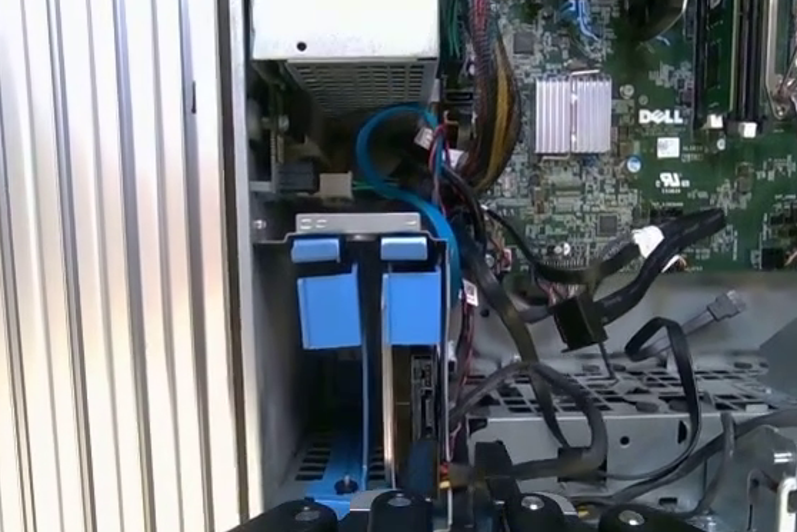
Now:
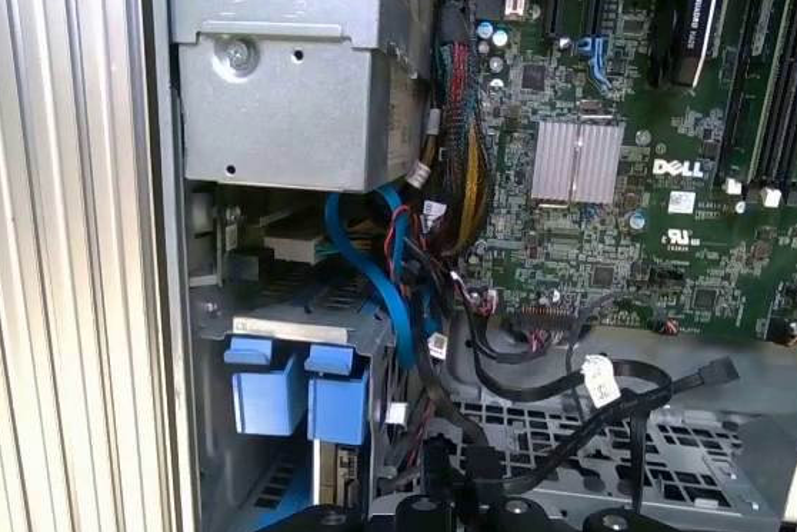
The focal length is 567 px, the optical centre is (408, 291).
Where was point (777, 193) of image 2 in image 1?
[753, 125]
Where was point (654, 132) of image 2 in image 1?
[636, 85]
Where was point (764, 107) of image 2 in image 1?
[733, 47]
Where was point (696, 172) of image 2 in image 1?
[676, 119]
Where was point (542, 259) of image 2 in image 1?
[549, 213]
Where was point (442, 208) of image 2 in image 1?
[459, 152]
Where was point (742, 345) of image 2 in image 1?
[739, 281]
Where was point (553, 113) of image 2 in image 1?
[544, 75]
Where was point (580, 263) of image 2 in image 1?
[585, 214]
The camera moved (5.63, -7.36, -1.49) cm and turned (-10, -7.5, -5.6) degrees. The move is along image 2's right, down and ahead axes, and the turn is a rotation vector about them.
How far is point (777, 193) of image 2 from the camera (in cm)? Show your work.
Match in image 1: (753, 125)
Lens distortion: small
With the camera's turn undone = (753, 125) rotated by (10, 7.5, 5.6) degrees = (917, 32)
Shift in y = 32 - 193 = -161 px
Pixels from centre = 32 - 291 = -259 px
Depth = (focal length * move down - pixels from centre * move ahead) / shift = (567 * (-7.36) - (-259) * (-1.49)) / (-161) = (-4173.12 - 385.91) / (-161) = -4559.03 / (-161) = 28.3 cm
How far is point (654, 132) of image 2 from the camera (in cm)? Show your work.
Match in image 1: (636, 85)
Lens distortion: small
With the camera's turn undone = (636, 85) rotated by (10, 7.5, 5.6) degrees = (780, -24)
Shift in y = -24 - 132 = -156 px
Pixels from centre = -24 - 291 = -315 px
Depth = (focal length * move down - pixels from centre * move ahead) / shift = (567 * (-7.36) - (-315) * (-1.49)) / (-156) = (-4173.12 - 469.35) / (-156) = -4642.47 / (-156) = 29.8 cm
